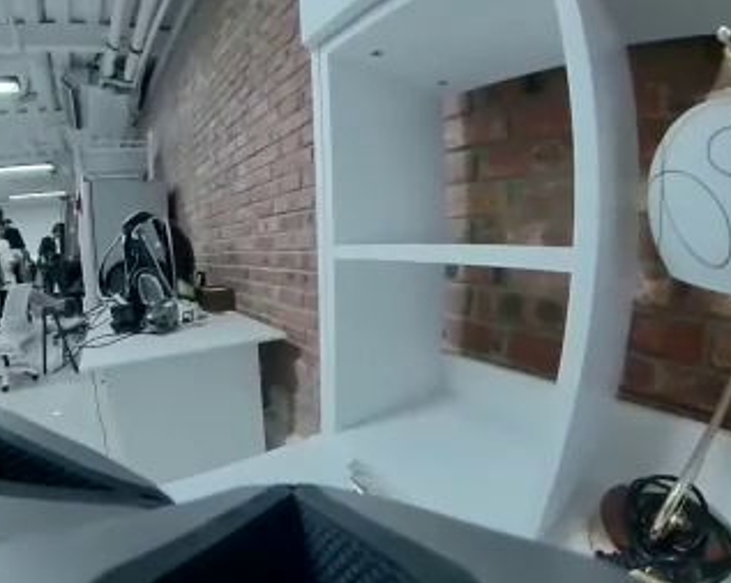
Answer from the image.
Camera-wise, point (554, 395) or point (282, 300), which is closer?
Point (554, 395)

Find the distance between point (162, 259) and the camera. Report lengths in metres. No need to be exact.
1.3 m

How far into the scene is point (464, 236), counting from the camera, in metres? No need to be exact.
0.6 m

